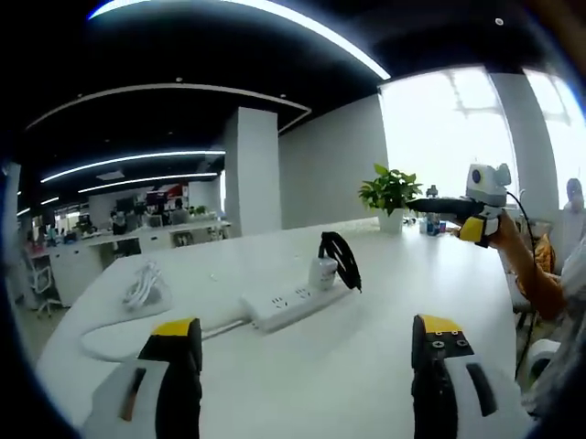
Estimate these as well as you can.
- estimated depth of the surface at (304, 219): 3.684 m
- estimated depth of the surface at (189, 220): 3.034 m
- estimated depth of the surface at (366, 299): 0.311 m
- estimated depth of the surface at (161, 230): 1.838 m
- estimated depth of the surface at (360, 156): 2.588 m
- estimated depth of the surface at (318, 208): 3.381 m
